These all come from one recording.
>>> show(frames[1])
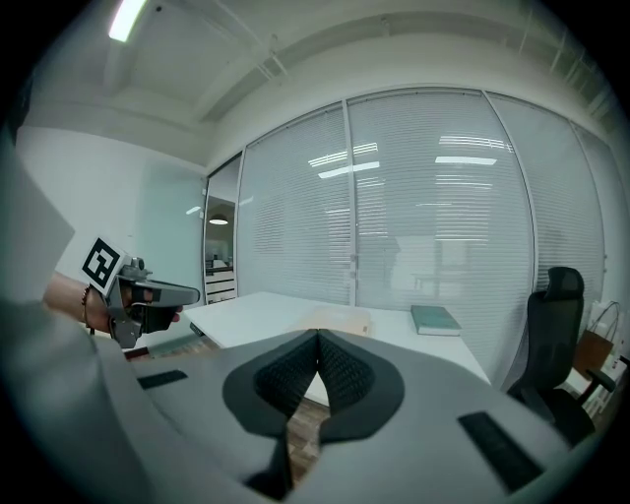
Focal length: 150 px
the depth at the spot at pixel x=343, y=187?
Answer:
Estimated at 861 mm.
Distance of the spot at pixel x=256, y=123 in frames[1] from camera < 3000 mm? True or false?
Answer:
True
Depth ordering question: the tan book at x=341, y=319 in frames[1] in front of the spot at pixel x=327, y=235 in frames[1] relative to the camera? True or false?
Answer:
True
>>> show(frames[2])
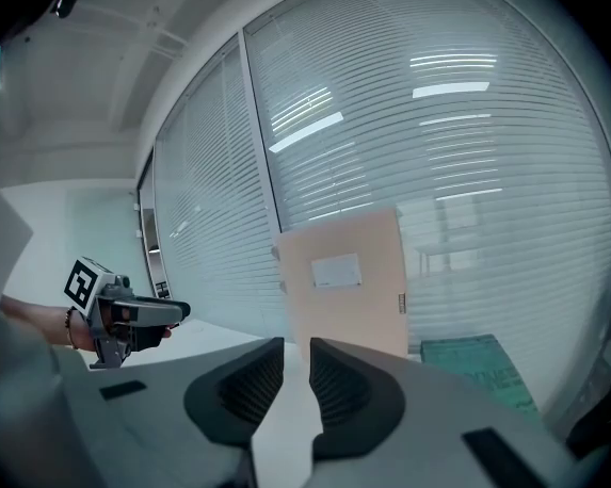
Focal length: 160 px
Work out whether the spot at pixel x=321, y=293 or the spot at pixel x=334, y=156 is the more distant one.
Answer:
The more distant is the spot at pixel x=334, y=156.
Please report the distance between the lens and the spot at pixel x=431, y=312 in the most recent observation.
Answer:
281 mm or so.
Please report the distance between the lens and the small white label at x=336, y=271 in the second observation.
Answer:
Roughly 282 mm from the viewpoint.
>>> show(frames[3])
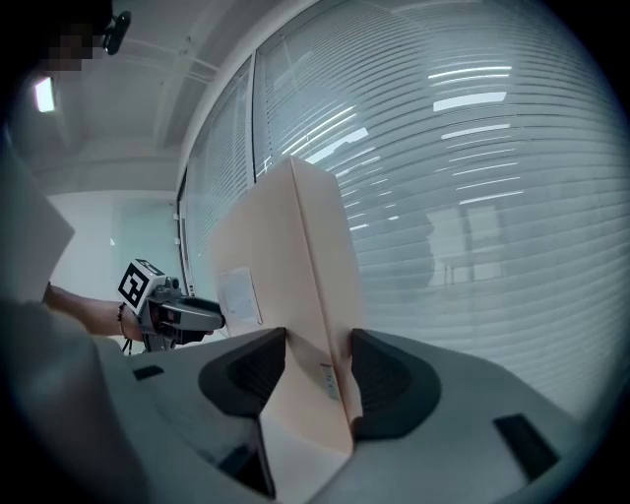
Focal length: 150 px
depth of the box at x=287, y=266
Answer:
94 mm.
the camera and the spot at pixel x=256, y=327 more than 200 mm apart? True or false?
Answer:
False
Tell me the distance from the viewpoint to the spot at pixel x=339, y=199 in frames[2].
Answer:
It's 360 mm away.
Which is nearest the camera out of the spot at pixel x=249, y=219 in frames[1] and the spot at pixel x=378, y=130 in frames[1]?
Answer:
The spot at pixel x=378, y=130 in frames[1].
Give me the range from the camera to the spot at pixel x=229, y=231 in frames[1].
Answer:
The spot at pixel x=229, y=231 in frames[1] sits about 1901 mm away.
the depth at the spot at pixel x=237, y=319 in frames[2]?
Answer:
Depth: 579 mm.
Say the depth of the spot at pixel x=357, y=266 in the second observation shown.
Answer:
264 mm from the camera.
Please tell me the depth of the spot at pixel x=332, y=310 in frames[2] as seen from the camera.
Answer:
Depth: 294 mm.
